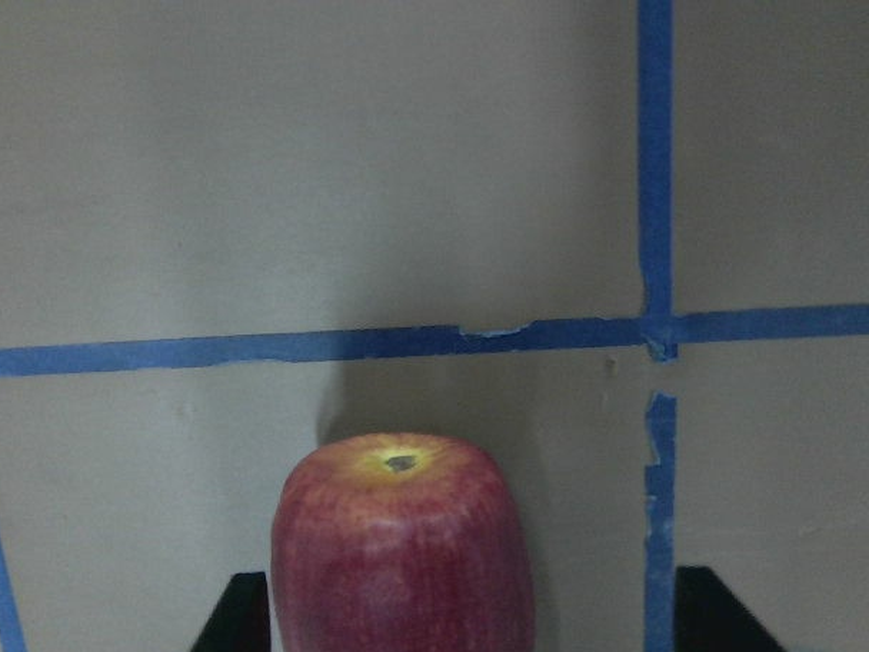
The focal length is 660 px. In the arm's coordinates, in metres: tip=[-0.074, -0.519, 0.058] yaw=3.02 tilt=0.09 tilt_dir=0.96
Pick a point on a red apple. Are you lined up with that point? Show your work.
Red apple: at (403, 585)
Spot straight below the gripper: (466, 580)
Offset right in the picture ~ -0.015 m
Offset up in the picture ~ 0.001 m
Picture right, in the arm's axes = (cos(yaw), sin(yaw)) = (cos(3.02), sin(3.02)) = (-0.993, 0.121)
Picture up, in the arm's axes = (-sin(yaw), cos(yaw)) = (-0.121, -0.993)
Move = offset right * picture right + offset up * picture up = -0.015 * (-0.993, 0.121) + 0.001 * (-0.121, -0.993) = (0.015, -0.003) m
Goal = tip + move = (-0.074, -0.519) + (0.015, -0.003) = (-0.059, -0.522) m
Distance to move = sqrt(0.015**2 + (-0.003)**2) = 0.015 m
Lined up (within 0.02 m)? 0.015 < 0.02, so yes
